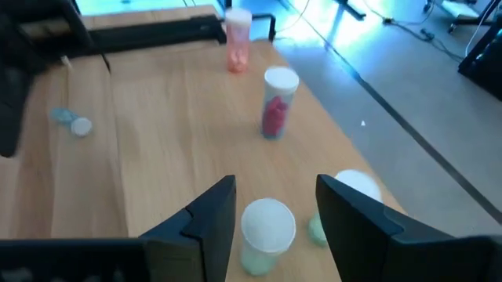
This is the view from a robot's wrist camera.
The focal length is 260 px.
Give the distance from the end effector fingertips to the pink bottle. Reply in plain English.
Close to 20.3cm.
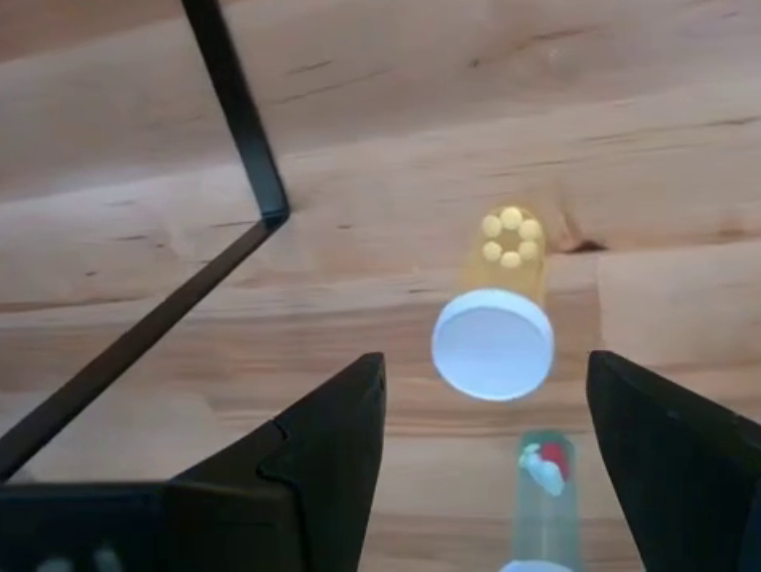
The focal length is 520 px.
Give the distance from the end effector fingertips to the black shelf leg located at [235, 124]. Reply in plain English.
Close to 11.8cm.
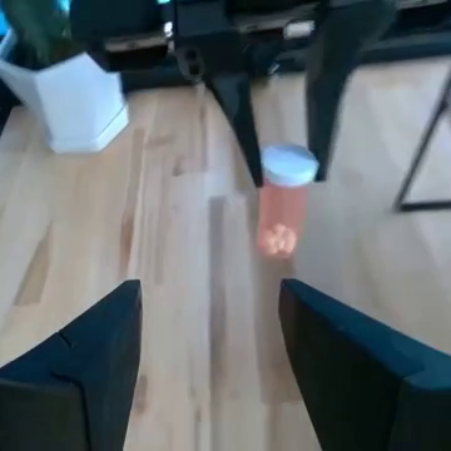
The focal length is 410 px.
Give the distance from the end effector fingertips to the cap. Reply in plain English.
Close to 10.5cm.
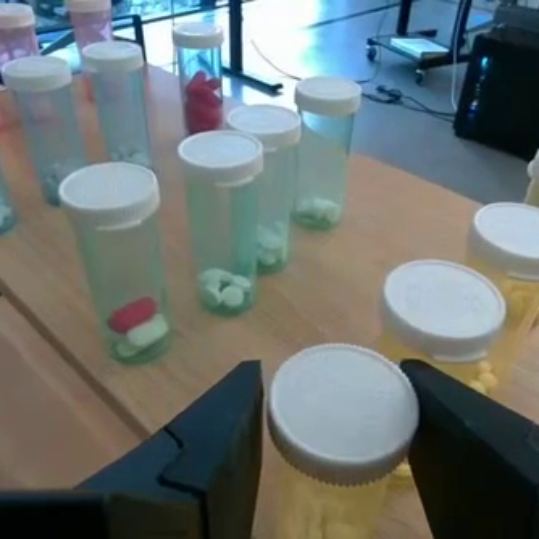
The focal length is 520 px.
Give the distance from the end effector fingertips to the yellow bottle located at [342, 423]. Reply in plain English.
Close to 2.3cm.
